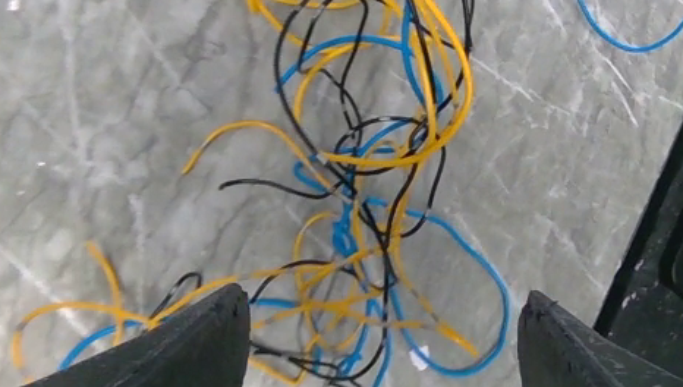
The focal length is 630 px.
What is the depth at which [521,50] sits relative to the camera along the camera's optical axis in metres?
0.261

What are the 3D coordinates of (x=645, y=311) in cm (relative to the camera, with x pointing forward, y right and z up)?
(28.0, 14.3, -5.5)

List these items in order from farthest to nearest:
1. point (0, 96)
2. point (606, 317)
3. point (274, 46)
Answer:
1. point (606, 317)
2. point (274, 46)
3. point (0, 96)

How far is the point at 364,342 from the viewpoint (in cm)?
23.9

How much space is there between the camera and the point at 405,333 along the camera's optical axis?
244 millimetres

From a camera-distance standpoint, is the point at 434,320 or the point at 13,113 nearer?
the point at 13,113

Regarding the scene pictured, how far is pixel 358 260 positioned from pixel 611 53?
150mm

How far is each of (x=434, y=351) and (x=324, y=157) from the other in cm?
8.8

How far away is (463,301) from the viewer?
9.92 inches

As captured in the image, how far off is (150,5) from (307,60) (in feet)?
0.177

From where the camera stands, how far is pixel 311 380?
23.2 centimetres

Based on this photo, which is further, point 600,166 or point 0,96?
point 600,166

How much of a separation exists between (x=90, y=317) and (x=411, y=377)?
0.386ft

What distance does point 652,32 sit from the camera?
284 millimetres

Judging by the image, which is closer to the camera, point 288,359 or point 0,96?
point 0,96

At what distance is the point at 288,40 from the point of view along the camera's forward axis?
0.230 meters

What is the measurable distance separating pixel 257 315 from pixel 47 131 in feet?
0.292

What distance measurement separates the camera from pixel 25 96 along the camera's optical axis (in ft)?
0.673

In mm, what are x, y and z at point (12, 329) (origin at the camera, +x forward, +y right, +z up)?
(203, -100, -42)

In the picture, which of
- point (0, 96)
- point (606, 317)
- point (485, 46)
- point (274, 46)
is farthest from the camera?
point (606, 317)

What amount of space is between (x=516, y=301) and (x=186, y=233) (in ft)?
0.446

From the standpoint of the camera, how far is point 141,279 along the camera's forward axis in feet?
0.704

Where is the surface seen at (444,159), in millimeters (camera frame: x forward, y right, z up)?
(250, 42, 14)
